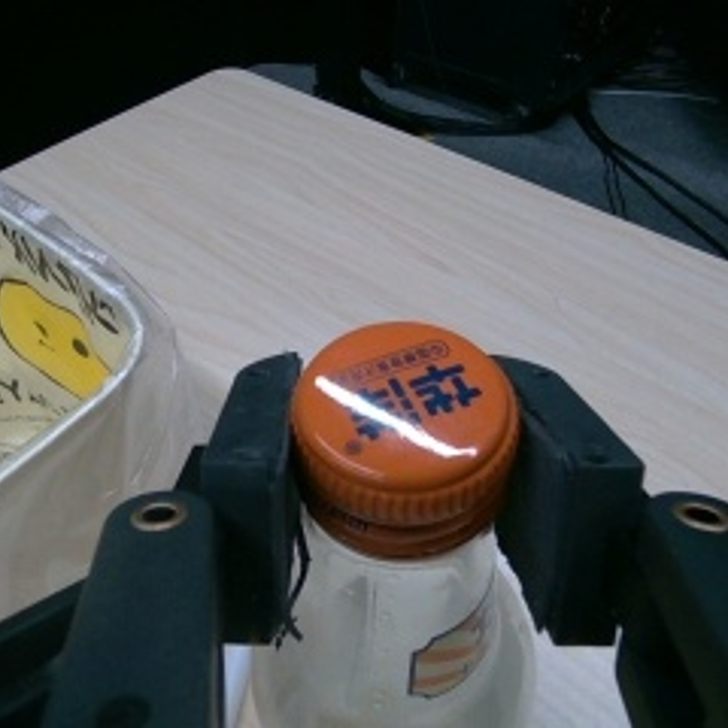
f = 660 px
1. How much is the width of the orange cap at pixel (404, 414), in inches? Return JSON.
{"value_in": 1.0}
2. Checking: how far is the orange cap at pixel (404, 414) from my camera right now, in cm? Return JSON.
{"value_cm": 8.2}
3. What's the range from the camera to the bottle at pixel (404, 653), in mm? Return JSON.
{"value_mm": 89}
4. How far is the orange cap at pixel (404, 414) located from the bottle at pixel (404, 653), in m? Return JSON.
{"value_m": 0.033}
